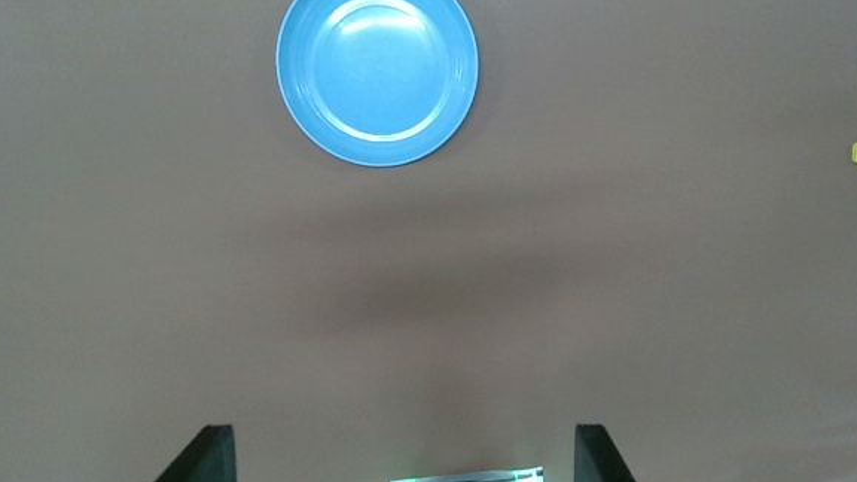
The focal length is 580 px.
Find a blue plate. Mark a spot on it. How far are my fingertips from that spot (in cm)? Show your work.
Where the fingertips would meet: at (407, 437), depth ~ 16.4 cm
Blue plate: at (377, 52), depth ~ 57.7 cm
Ahead = object depth - fingertip depth = 57.7 - 16.4 = 41.3 cm
Right of the fingertips ~ -5.6 cm
Down from the fingertips ~ -22.9 cm
Straight-line distance = sqrt(ahead**2 + right**2 + down**2) = sqrt(41.3**2 + (-5.6)**2 + (-22.9)**2) = 47.6 cm
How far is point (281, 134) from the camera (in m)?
0.603
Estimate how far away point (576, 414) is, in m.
0.701
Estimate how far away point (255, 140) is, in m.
0.604
